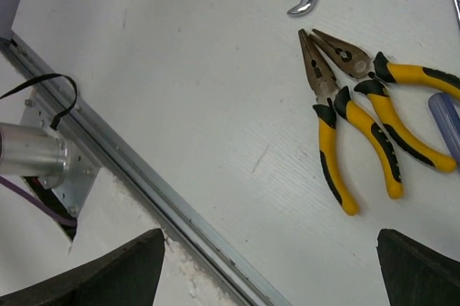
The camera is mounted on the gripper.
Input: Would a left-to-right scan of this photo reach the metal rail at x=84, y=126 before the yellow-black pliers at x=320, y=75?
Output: Yes.
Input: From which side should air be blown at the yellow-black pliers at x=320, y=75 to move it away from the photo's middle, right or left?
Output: Left.
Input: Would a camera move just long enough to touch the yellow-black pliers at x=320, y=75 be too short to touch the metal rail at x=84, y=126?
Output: Yes.
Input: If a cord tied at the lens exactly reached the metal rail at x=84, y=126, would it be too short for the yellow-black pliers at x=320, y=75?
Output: No.
